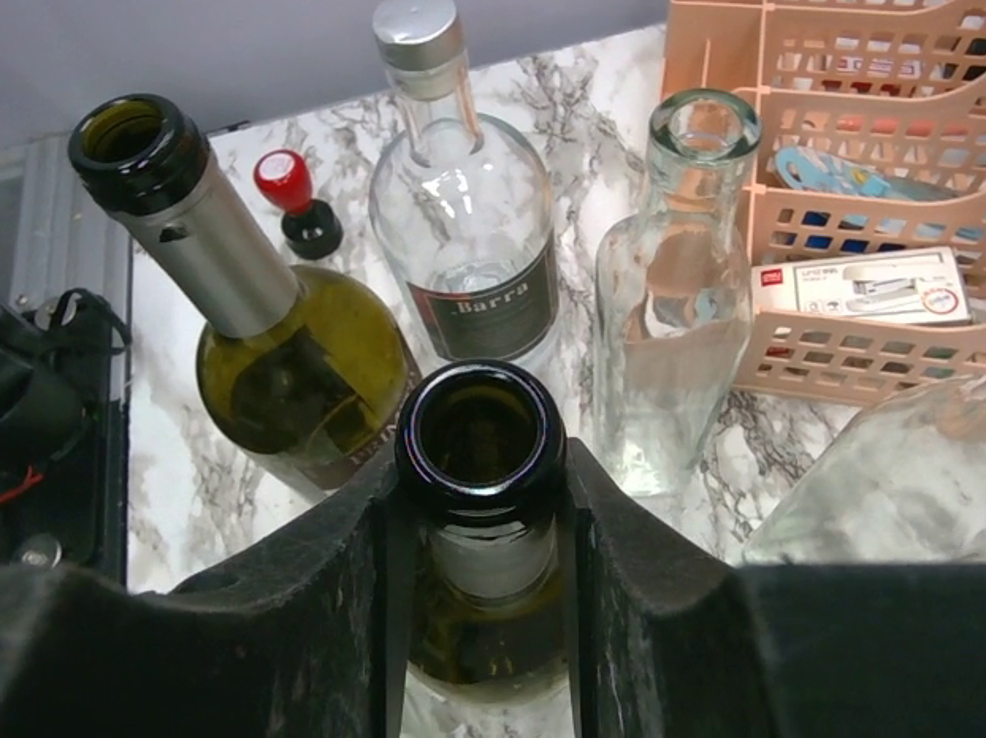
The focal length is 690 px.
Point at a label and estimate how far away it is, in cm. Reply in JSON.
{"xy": [482, 325], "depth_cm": 36.7}
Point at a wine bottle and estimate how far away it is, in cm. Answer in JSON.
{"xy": [477, 444], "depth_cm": 13.1}
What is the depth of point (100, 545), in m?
0.409
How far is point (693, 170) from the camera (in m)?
0.180
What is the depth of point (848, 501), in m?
0.235
